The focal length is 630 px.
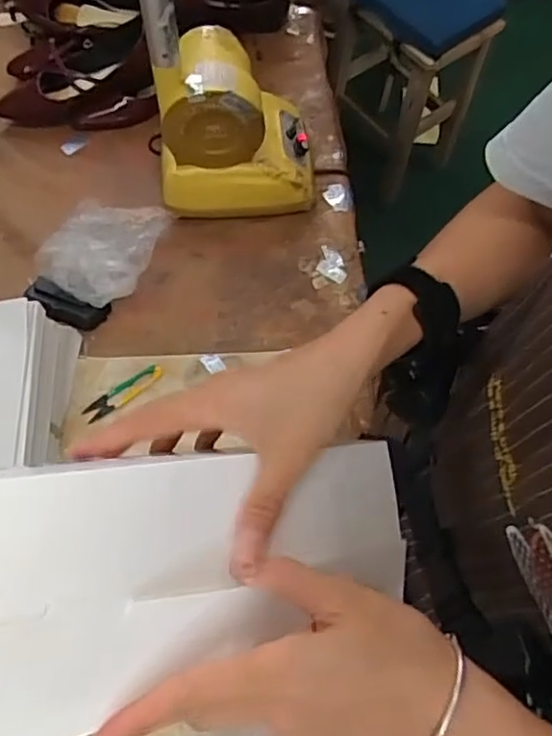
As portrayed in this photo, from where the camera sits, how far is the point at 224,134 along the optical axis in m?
0.777

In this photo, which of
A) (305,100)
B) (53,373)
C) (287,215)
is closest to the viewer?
(53,373)

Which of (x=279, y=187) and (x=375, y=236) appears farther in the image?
(x=375, y=236)

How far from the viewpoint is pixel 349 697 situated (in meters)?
0.283

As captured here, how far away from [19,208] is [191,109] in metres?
0.320

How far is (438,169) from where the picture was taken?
71.13 inches

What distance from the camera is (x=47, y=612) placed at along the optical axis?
268 millimetres

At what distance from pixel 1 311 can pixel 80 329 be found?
5.47 inches

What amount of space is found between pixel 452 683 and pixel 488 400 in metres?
0.145

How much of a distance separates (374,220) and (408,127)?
0.388m

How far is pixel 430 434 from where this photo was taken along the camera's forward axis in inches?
18.90

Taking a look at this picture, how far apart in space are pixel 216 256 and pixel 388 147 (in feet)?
3.335

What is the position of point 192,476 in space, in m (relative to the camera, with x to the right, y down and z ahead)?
(-0.040, 0.051, 0.311)

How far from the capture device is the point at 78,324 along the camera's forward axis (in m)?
0.808

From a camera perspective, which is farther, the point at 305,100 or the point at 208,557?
the point at 305,100

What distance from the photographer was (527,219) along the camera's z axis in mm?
414

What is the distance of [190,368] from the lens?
78.6 centimetres

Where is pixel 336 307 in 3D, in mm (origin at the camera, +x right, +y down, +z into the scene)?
(79, -80, 829)

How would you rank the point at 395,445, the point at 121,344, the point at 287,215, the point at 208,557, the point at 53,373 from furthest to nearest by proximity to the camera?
1. the point at 287,215
2. the point at 121,344
3. the point at 53,373
4. the point at 395,445
5. the point at 208,557

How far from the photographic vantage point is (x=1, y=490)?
0.270 m

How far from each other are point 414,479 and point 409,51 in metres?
1.143

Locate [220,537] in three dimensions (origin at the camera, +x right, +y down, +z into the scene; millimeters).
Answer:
(-26, 80, 314)

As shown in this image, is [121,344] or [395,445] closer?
[395,445]
